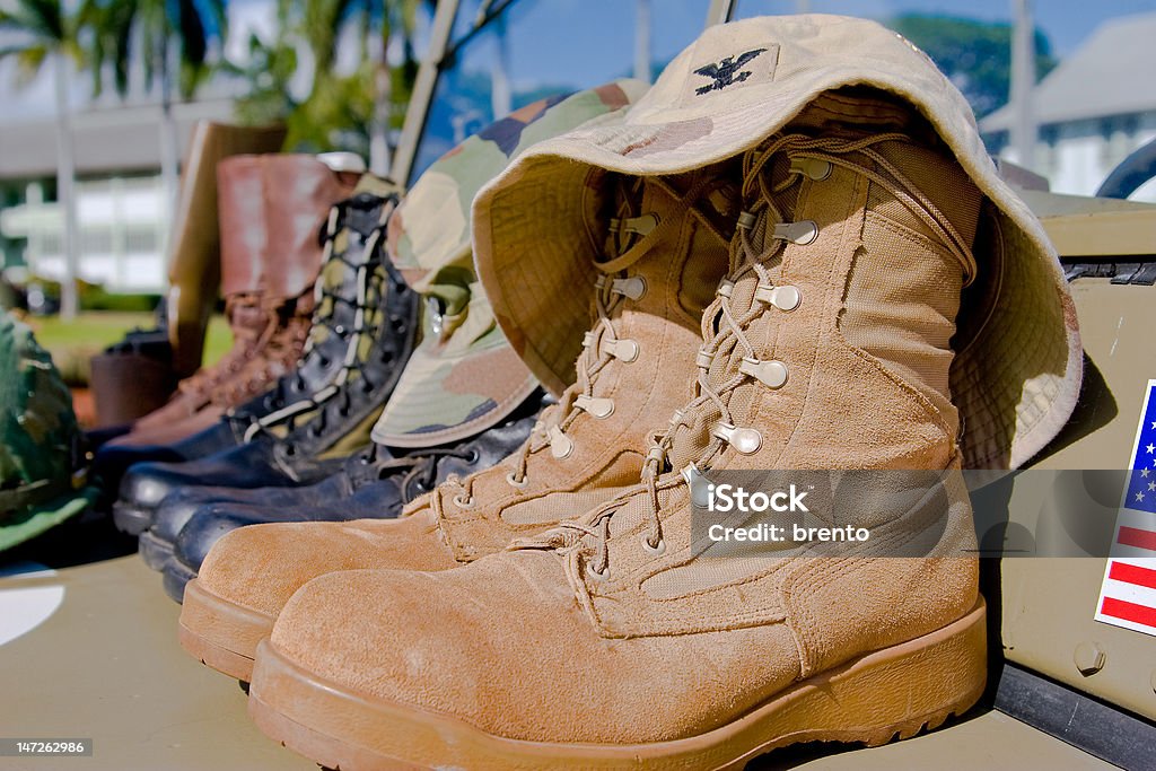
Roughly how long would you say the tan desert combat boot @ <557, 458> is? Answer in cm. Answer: Roughly 31.6 cm.
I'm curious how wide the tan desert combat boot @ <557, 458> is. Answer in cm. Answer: Roughly 9.8 cm.
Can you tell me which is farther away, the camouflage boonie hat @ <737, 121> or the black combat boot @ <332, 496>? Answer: The black combat boot.
